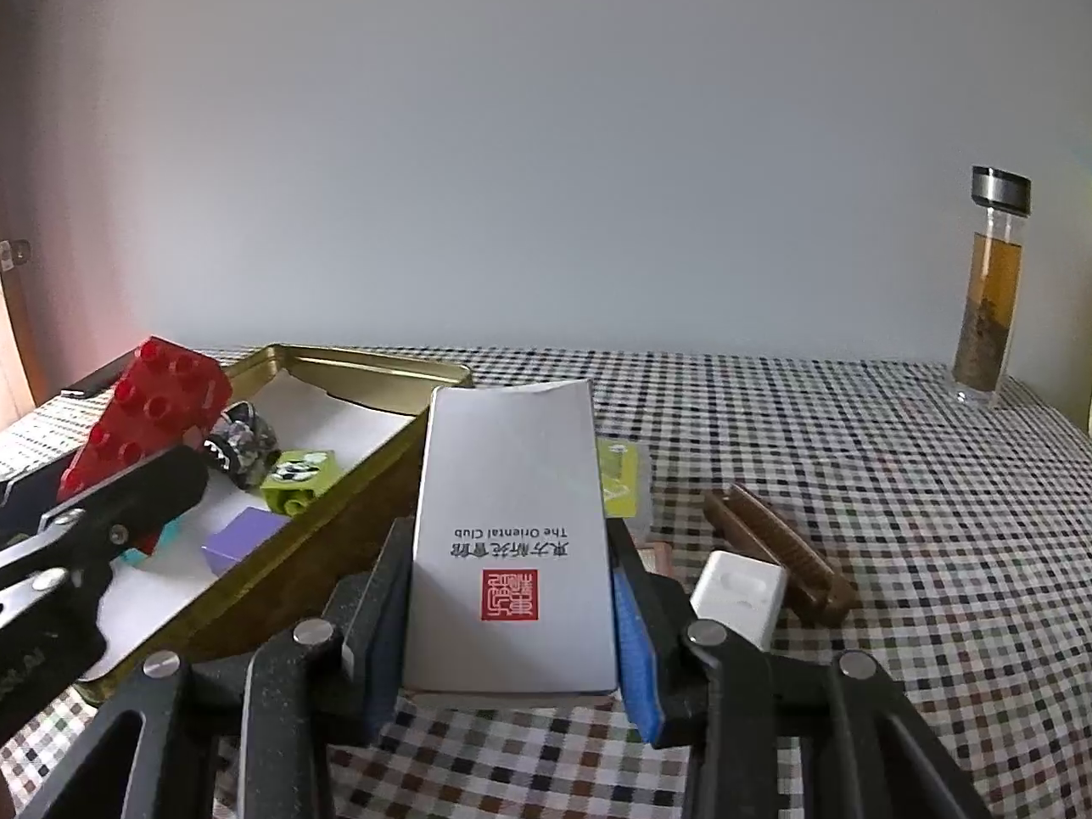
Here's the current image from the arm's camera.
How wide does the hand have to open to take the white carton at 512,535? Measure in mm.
37 mm.
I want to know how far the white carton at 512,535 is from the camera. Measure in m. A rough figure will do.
0.10 m.
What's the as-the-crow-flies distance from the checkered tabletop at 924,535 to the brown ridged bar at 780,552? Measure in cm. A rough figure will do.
10 cm.
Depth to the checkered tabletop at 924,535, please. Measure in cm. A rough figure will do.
20 cm.
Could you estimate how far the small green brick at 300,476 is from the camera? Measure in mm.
238 mm.
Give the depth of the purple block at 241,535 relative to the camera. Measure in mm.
211 mm.
